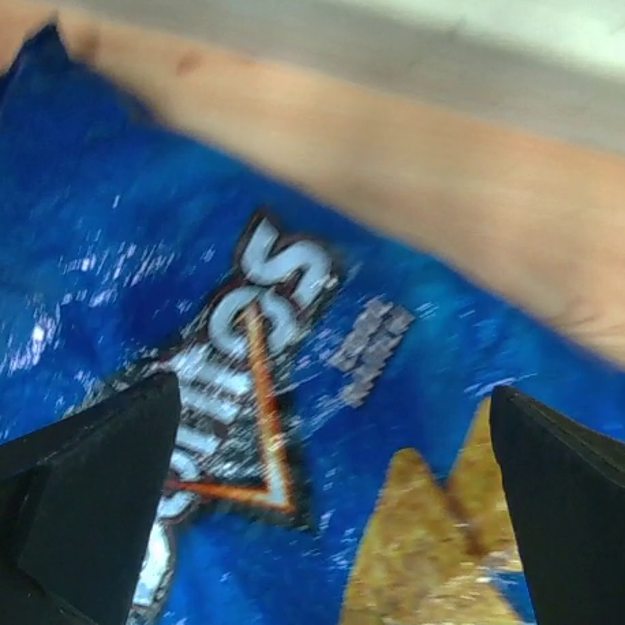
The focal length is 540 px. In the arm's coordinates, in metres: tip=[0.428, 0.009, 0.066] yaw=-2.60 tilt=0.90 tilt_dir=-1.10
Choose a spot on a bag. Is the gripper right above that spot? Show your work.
Bag: at (98, 251)
Going straight down, the gripper lands at: (328, 384)
Gap right in the image: about -0.071 m
Gap up in the image: about 0.041 m
Image right, in the arm's axes = (cos(yaw), sin(yaw)) = (cos(-2.60), sin(-2.60)) = (-0.857, -0.516)
Image up, in the arm's axes = (-sin(yaw), cos(yaw)) = (0.516, -0.857)
Move = gap right * image right + gap up * image up = -0.071 * (-0.857, -0.516) + 0.041 * (0.516, -0.857) = (0.082, 0.001) m
Goal = tip + move = (0.428, 0.009) + (0.082, 0.001) = (0.510, 0.010) m
Distance to move = sqrt(0.082^2 + 0.001^2) = 0.082 m
Lined up (within 0.02 m)? 0.082 >= 0.02, so no
